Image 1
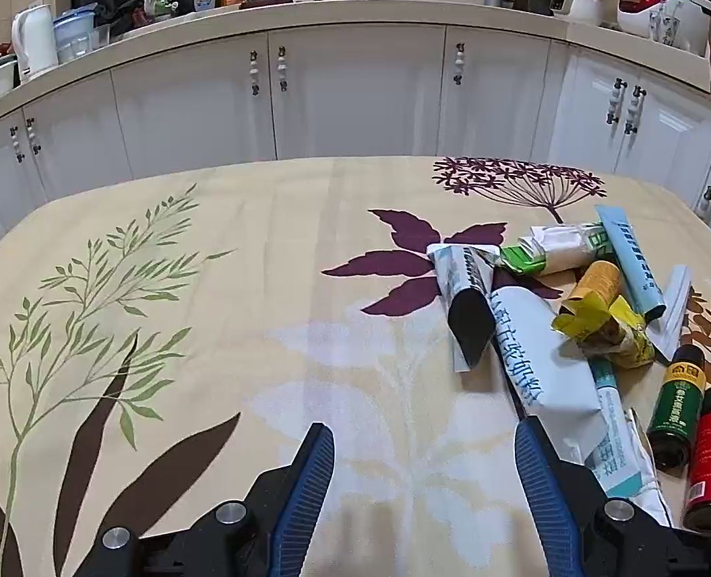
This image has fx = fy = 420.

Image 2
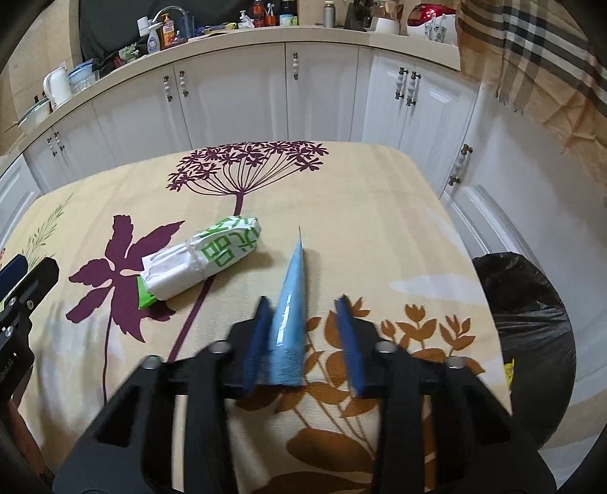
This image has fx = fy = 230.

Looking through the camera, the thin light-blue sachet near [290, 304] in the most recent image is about 11.1cm away.
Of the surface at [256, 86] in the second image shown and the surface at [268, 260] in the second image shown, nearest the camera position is the surface at [268, 260] in the second image shown.
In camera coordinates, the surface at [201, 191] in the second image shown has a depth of 19.5cm.
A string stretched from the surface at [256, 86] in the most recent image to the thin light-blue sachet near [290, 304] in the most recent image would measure 92.8cm.
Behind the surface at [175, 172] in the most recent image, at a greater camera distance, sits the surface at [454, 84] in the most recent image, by 16.2cm.
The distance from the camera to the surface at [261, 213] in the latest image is 17.4cm.
